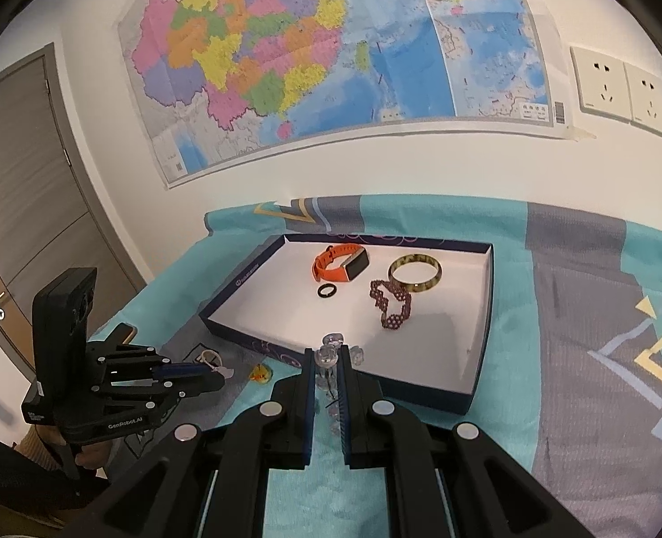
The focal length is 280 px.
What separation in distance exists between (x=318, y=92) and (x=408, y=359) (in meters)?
0.382

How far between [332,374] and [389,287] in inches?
7.07

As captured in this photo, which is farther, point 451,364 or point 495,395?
point 451,364

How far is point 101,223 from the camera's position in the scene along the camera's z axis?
1.035 m

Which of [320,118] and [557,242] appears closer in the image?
[557,242]

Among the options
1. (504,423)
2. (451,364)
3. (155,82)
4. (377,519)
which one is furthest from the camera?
(155,82)

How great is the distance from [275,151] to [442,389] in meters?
0.457

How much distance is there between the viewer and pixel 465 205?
339 mm

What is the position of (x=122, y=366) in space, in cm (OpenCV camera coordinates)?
(-17.8, 7.9, 17.3)

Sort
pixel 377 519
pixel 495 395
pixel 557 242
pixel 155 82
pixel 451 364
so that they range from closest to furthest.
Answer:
pixel 377 519 < pixel 495 395 < pixel 451 364 < pixel 557 242 < pixel 155 82

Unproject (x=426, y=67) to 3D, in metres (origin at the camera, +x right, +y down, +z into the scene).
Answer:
(0.123, -0.260, 0.265)

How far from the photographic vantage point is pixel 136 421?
0.403 ft

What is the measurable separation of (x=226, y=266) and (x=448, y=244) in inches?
14.07

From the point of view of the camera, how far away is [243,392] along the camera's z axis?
0.755 feet

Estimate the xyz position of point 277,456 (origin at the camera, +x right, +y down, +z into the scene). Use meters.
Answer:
(-0.015, 0.052, 0.062)

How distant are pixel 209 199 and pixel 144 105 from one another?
371 mm

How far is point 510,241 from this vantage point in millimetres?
318

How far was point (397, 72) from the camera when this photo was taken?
288 millimetres

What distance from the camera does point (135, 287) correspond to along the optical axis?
1.238m

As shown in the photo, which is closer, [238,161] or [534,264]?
[534,264]

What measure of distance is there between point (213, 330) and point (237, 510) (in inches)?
11.33

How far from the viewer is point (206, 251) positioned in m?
0.550

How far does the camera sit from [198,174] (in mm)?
602
